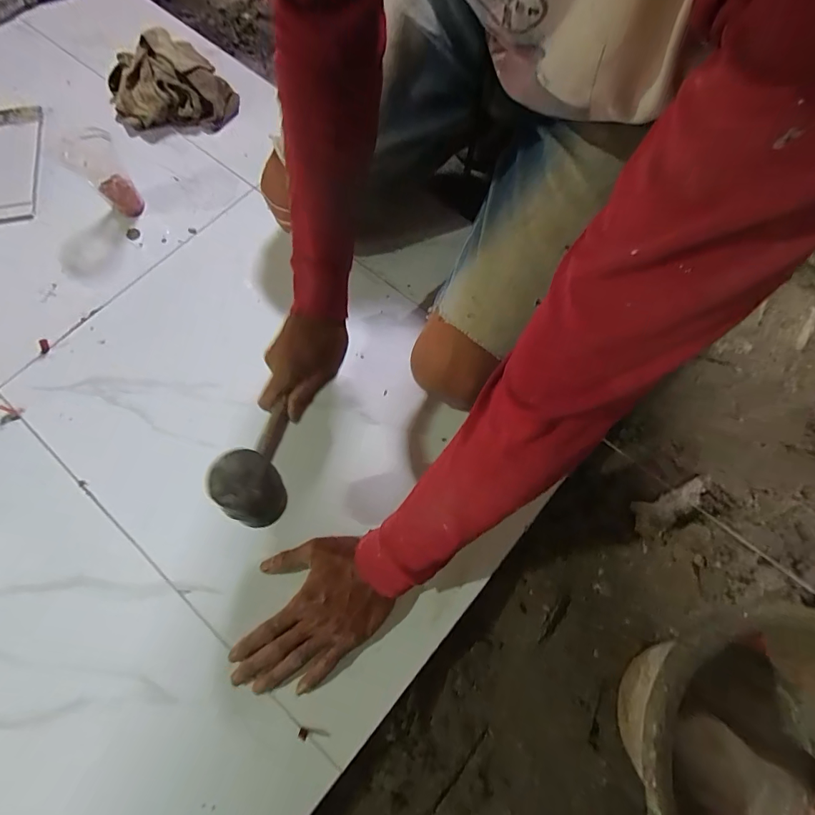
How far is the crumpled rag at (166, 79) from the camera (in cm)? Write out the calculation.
Endpoints: (110, 99), (239, 99)
True size ≈ 20.0 cm
Size in pixels = 239 - 110 = 129 px
Focal length ≈ 430 px
Depth = focal length · true size / size in pixels = 430 · 20.0 / 129 = 66.7 cm
